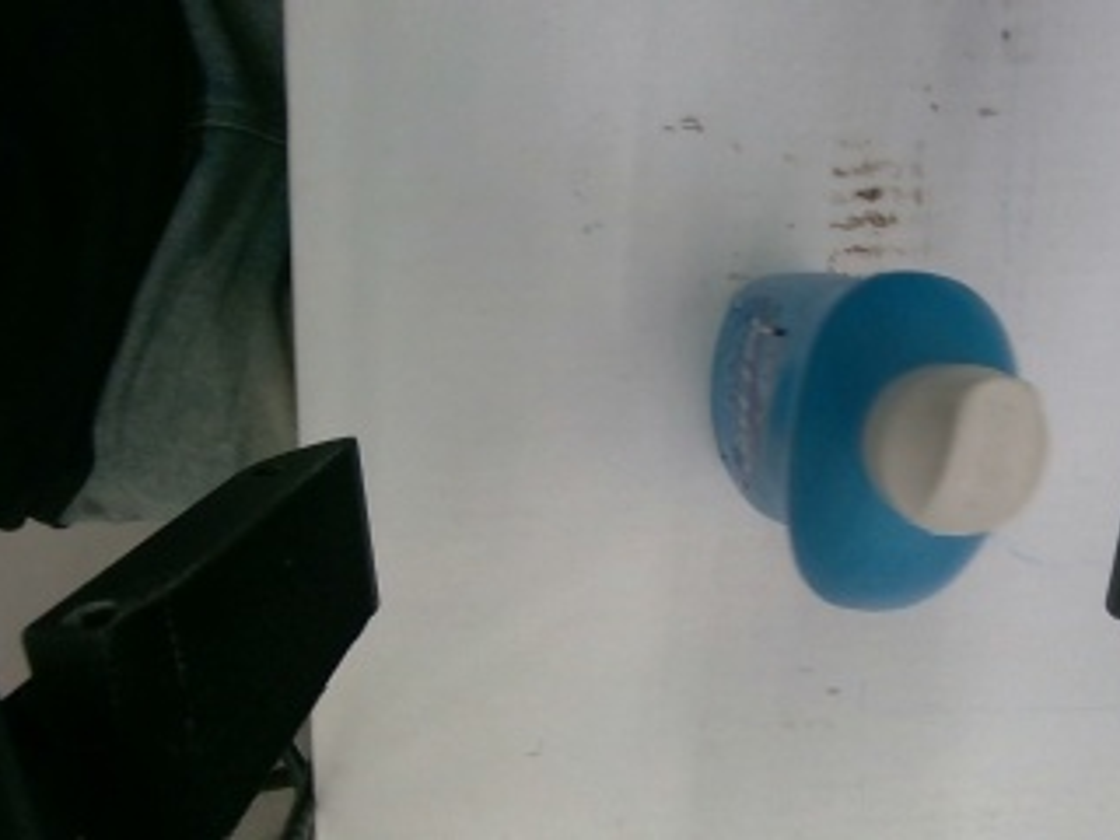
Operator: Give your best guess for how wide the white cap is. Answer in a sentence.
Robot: The span of the white cap from edge to edge is 3.2 centimeters.
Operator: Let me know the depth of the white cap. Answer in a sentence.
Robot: The distance from the camera to the white cap is 13.4 centimeters.
